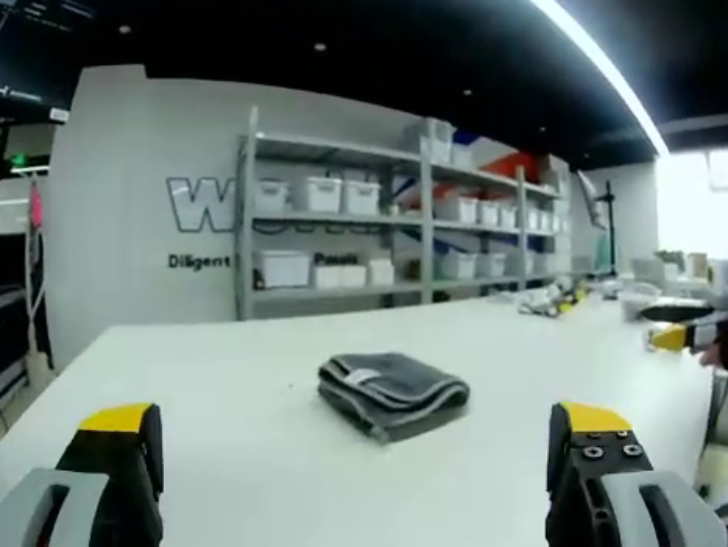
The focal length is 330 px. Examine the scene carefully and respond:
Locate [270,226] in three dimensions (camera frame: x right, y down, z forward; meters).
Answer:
(-0.807, -0.403, 2.765)

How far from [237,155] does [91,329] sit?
1936 mm

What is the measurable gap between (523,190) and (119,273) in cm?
418.7

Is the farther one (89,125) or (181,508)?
(89,125)

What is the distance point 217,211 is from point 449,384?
8.414 ft

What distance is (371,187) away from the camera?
2.508 metres

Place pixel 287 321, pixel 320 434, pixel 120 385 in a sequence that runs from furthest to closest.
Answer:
1. pixel 287 321
2. pixel 120 385
3. pixel 320 434

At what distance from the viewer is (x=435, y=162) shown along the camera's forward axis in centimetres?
284.8

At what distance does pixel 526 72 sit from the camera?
8.527ft

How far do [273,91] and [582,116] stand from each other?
150.65 inches

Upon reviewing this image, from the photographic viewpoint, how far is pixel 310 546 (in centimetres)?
20.1

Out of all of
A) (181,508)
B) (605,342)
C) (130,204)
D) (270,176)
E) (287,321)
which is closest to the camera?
(181,508)

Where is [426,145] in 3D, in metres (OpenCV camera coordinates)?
(0.557, -1.123, 2.738)

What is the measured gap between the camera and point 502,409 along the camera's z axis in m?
0.450

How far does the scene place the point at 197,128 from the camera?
2370 mm

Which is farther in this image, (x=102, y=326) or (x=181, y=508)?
(x=102, y=326)

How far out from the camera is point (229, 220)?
2.590 meters

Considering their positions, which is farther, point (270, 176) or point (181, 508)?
point (270, 176)

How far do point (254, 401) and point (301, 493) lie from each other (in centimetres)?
24.1

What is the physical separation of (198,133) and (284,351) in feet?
7.991

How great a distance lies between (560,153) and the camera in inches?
180.84

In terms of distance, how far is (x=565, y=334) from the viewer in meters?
0.844

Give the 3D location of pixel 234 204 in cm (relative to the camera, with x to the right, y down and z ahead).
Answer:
(-108.8, -57.6, 260.2)
